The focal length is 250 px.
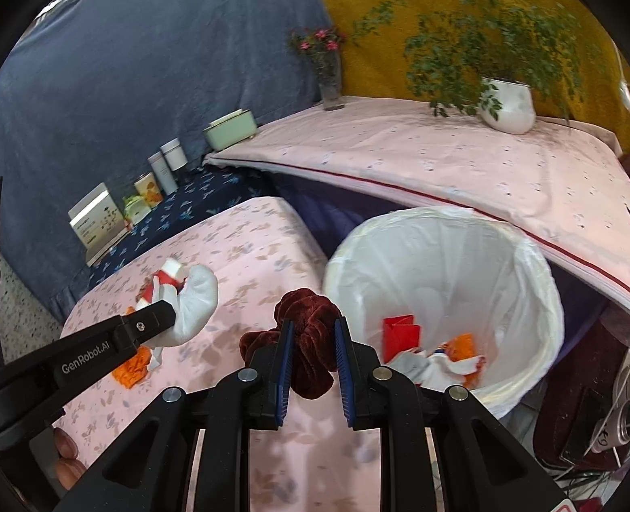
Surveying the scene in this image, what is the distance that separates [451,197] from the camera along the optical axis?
285mm

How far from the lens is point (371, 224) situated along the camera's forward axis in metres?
0.306

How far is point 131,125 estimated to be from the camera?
691 mm

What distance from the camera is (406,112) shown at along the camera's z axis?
0.674 meters

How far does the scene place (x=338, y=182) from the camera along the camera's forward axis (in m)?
0.428

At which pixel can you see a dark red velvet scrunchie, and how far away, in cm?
(306,312), 12.3 cm

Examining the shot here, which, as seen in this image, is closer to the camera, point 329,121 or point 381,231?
point 381,231

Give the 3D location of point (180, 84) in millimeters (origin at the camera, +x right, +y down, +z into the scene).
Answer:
(-543, -704, 730)

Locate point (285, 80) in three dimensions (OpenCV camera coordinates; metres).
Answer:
(-0.137, -0.835, 0.970)

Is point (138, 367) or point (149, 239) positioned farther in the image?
point (149, 239)

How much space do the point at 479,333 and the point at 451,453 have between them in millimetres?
363

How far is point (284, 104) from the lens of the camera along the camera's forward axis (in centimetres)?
104.6

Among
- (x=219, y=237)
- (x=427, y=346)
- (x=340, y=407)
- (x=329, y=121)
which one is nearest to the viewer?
(x=340, y=407)

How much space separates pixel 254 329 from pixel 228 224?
10.37 inches

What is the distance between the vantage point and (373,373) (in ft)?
0.242

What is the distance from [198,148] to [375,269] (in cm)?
96.5

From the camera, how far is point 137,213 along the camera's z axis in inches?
30.43

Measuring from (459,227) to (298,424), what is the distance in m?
0.293
